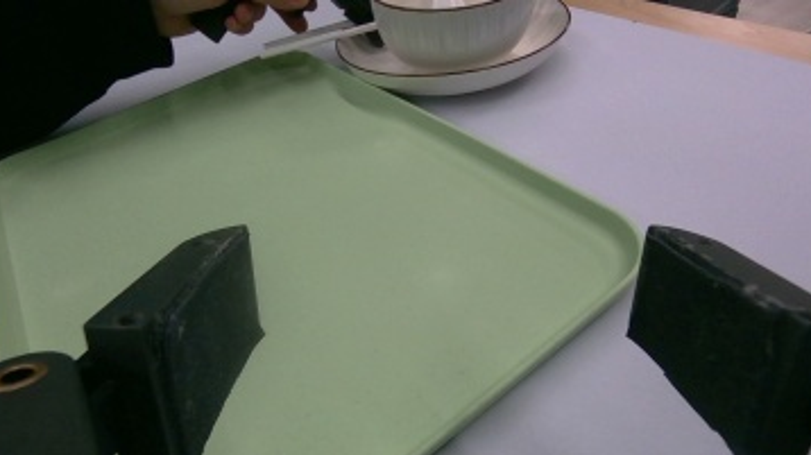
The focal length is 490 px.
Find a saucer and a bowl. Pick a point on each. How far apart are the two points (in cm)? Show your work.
Saucer: at (377, 66), depth ≈ 38.1 cm
Bowl: at (447, 35), depth ≈ 32.0 cm
Gap across the image ≈ 5.1 cm
Depth gap = 38.1 − 32.0 = 6.1 cm
Straight-line distance = √(gap across the image² + depth gap²) = √(5.1² + 6.1²) = 8.0 cm
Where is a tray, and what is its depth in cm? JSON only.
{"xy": [440, 263], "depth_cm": 24.4}
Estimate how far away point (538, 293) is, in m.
0.22
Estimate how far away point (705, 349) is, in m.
0.08
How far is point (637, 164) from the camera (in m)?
0.28
